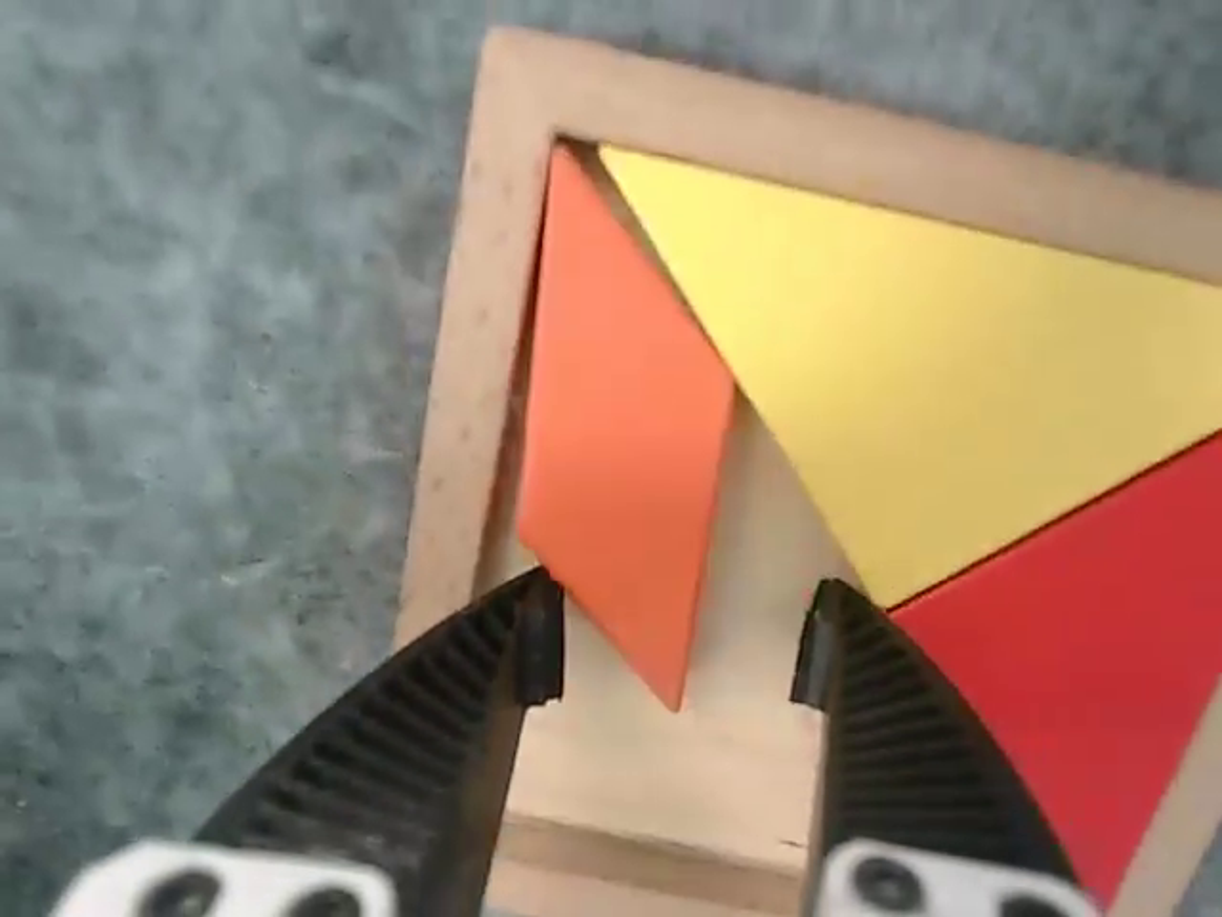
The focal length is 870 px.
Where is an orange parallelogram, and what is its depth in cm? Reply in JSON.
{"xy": [611, 421], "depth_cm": 11.5}
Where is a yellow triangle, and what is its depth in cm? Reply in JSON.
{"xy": [919, 344], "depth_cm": 10.7}
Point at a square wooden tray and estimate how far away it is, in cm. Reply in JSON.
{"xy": [461, 383], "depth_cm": 11.6}
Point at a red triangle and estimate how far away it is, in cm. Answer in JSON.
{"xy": [1070, 650], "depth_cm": 11.3}
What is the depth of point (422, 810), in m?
0.082
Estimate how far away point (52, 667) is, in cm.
13.4
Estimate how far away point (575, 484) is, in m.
0.118
